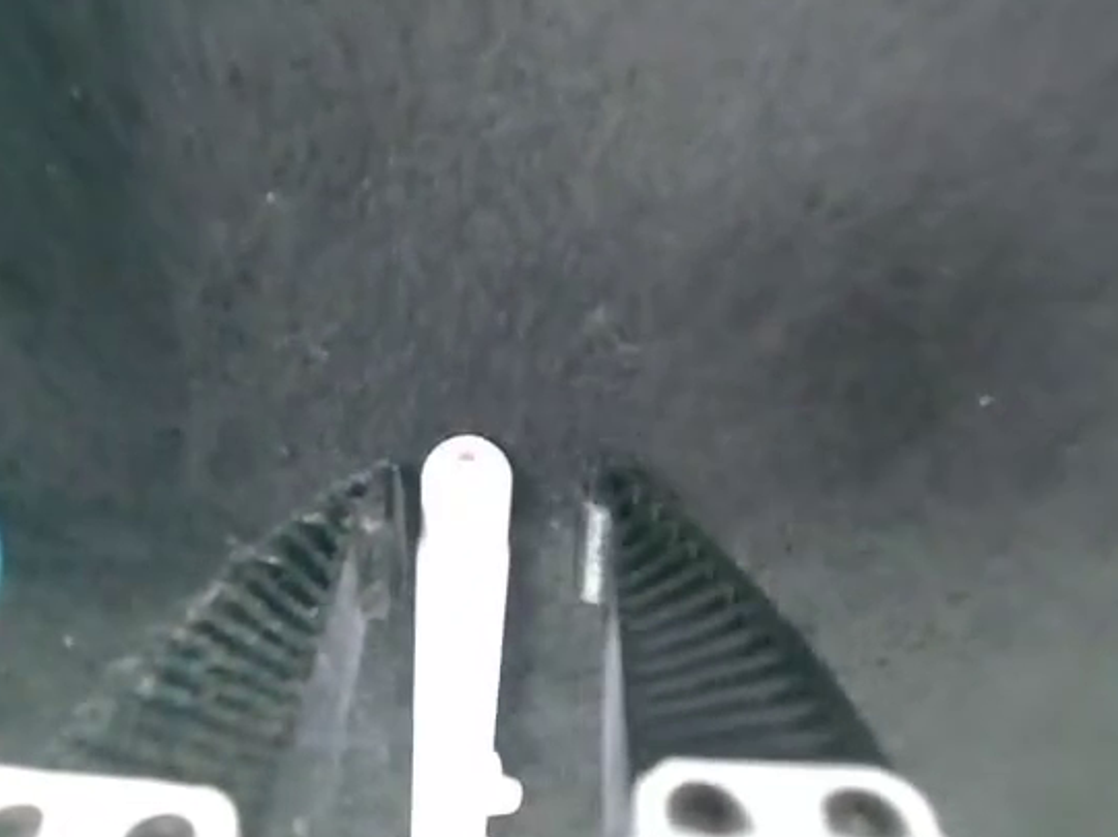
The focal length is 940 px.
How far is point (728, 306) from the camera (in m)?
0.115
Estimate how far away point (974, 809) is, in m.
0.157
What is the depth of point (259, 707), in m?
0.089
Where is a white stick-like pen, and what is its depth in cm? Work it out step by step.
Pixel: (457, 637)
Edges: (414, 660), (501, 660)
Apparent size = 501 - 414 = 87 px
Physical size ≈ 1.3 cm
Depth = focal length × physical size / apparent size = 940 × 1.3 / 87 = 14.0 cm
